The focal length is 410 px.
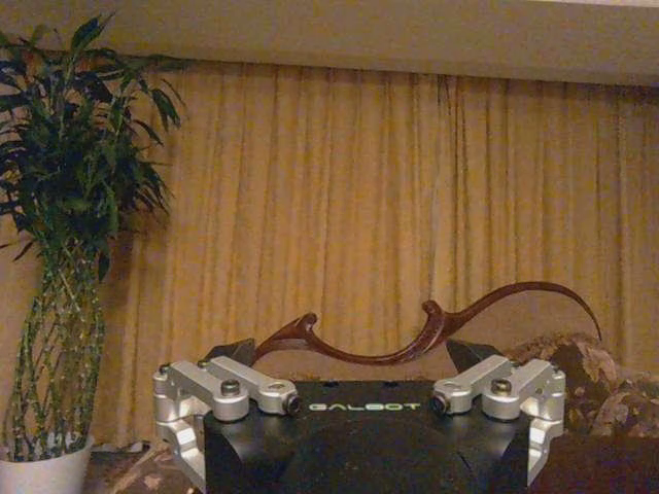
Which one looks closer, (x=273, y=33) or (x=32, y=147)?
(x=32, y=147)

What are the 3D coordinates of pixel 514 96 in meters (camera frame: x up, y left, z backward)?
(0.983, -1.155, -2.540)

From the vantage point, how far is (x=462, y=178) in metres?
2.463

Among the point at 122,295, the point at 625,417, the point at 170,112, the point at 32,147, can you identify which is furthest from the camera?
the point at 122,295

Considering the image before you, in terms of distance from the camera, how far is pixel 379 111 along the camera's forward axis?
247.5 centimetres

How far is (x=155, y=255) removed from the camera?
2.343 metres

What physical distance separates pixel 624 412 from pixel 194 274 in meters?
2.084

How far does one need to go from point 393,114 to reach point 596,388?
176.6 cm

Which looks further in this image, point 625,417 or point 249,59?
point 249,59

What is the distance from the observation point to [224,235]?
7.805 ft

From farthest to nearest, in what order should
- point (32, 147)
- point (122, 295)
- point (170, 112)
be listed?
point (122, 295) → point (170, 112) → point (32, 147)

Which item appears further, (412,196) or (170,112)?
(412,196)

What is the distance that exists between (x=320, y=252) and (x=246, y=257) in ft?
1.428

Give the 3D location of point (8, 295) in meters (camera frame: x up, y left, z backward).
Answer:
(-0.248, 1.811, -2.258)

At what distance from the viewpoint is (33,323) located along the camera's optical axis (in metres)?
1.577

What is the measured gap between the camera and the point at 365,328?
239.5 centimetres

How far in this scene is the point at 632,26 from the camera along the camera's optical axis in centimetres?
186.8

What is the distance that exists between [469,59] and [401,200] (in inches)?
33.90

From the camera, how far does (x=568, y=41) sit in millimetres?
2014

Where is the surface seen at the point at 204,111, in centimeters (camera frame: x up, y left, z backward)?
(84.3, 76.1, -242.6)

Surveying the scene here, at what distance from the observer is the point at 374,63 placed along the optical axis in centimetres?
235.4

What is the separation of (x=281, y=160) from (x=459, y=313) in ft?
4.375

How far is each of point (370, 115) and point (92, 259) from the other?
170.1 cm
